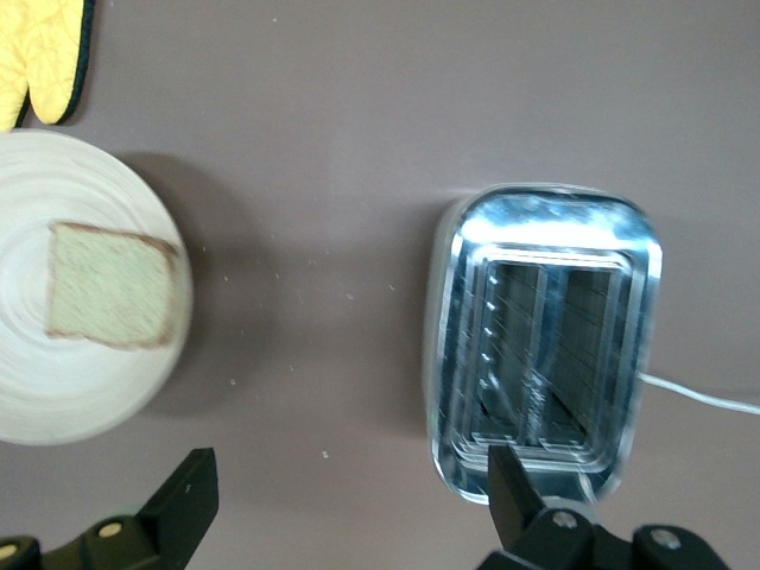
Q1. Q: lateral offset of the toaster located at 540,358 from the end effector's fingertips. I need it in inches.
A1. right 5.1 in

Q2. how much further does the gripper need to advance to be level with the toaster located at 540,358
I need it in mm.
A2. about 176 mm

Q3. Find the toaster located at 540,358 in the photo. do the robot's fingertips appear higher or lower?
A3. lower

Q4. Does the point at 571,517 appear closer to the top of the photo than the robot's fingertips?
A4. no

